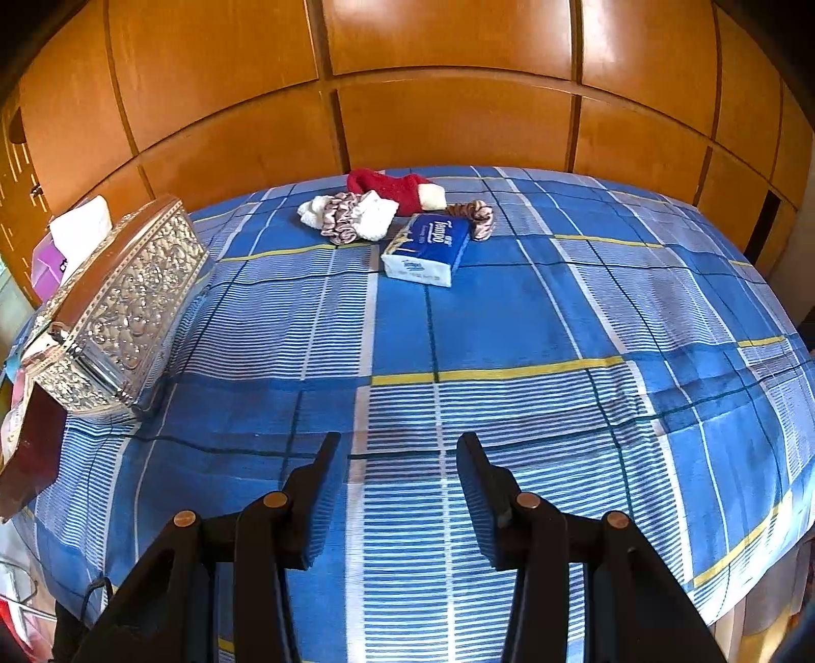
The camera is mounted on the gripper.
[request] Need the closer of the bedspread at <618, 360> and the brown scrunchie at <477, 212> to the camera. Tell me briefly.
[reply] The bedspread, it seems.
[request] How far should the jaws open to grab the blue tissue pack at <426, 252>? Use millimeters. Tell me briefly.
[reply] I'd put it at 56 mm.
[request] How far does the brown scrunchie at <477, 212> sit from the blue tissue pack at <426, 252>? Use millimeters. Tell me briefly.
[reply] 64 mm
